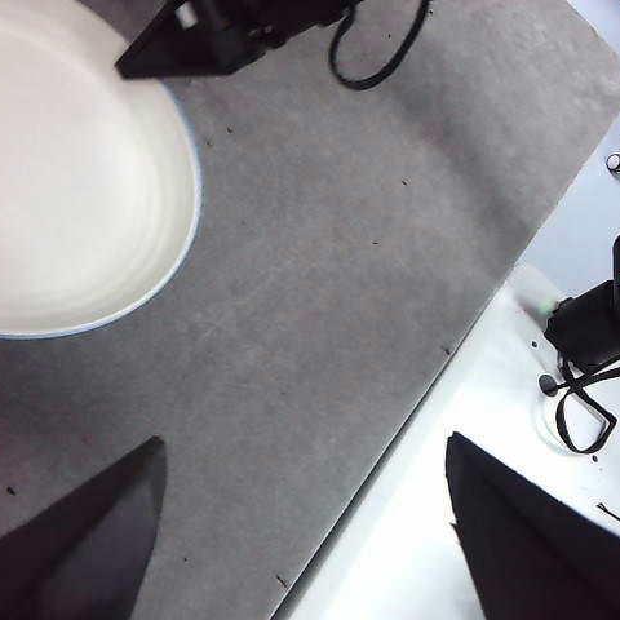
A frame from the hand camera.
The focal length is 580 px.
With respect to the fingers, the round matte white plate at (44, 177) is located on the left.
The round matte white plate lies ahead of the gripper tips, along the gripper axis, by 211 mm.
